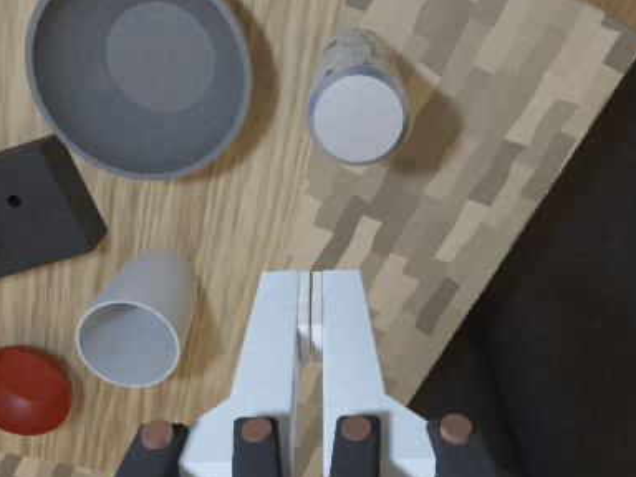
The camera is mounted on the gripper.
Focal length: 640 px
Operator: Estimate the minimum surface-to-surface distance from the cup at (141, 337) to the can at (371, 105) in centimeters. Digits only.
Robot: 17
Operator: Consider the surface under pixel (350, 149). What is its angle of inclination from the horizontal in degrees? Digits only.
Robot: 1
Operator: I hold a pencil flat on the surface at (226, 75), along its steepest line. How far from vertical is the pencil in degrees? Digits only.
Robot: 46
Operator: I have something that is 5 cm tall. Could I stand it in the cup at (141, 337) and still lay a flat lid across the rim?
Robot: yep
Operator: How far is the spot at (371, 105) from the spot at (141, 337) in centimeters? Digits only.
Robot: 29
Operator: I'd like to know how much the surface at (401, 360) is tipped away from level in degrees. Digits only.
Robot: 0
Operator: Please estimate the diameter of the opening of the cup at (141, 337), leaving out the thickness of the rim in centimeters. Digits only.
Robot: 7
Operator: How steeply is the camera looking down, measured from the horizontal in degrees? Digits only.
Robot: 63
